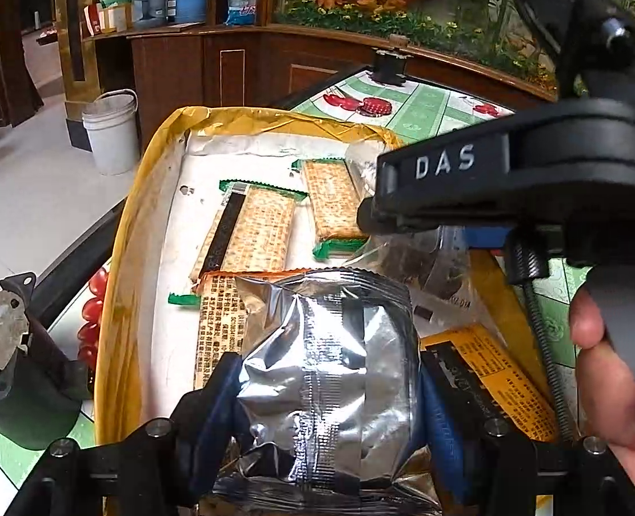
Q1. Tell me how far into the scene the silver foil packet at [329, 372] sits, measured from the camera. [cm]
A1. 9.7 centimeters

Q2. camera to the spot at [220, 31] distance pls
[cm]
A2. 113.8 centimeters

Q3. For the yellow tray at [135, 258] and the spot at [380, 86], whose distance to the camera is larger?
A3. the spot at [380, 86]

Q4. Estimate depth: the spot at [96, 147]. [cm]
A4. 151.9 centimeters

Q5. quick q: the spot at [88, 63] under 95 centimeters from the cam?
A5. nope

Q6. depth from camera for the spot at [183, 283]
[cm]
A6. 18.3 centimeters

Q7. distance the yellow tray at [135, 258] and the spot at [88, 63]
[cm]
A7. 204.1 centimeters

